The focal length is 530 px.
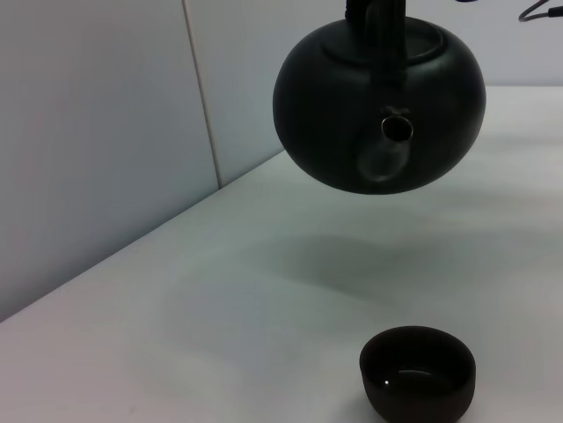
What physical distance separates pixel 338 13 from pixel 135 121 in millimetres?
346

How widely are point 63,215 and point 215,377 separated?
200 mm

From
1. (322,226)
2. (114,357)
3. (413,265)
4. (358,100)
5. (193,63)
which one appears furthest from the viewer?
(193,63)

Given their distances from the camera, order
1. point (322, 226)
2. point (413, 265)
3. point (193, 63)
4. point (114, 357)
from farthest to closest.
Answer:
point (193, 63) → point (322, 226) → point (413, 265) → point (114, 357)

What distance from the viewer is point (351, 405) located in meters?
0.26

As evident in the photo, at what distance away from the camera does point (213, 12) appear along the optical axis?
509mm

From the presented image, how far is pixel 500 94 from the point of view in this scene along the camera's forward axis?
2.318ft

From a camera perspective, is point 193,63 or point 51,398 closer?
point 51,398

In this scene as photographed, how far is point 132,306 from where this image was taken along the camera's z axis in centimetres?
37.6

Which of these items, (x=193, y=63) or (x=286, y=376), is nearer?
(x=286, y=376)

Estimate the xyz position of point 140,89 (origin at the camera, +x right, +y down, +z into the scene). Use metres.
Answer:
(-0.115, -0.105, 0.457)

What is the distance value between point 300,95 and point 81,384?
20.5cm

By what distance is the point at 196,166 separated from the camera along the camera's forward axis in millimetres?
524

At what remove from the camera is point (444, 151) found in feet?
0.94

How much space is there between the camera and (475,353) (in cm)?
28.5

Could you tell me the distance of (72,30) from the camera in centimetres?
39.9

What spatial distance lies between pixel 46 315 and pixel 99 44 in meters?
0.21

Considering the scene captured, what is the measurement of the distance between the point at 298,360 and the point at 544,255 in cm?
18.3

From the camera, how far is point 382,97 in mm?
273

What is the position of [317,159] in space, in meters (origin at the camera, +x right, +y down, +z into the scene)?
(0.023, -0.030, 0.296)

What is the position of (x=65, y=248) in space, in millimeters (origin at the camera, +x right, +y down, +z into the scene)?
(-166, 27, 426)

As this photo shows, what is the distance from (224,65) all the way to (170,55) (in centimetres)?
7.1
